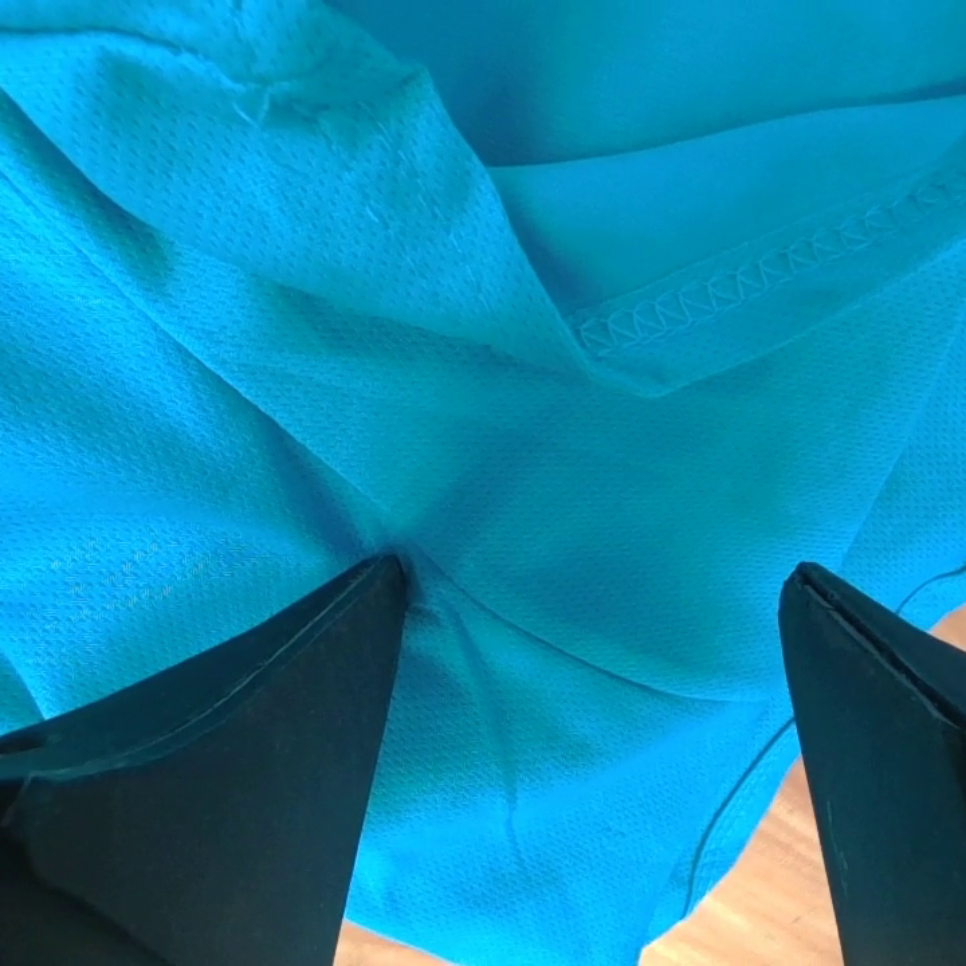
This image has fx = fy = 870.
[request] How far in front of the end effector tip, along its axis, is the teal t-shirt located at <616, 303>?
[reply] Roughly 25 millimeters ahead of the tips.
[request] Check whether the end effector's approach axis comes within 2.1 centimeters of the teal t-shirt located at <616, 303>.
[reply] No
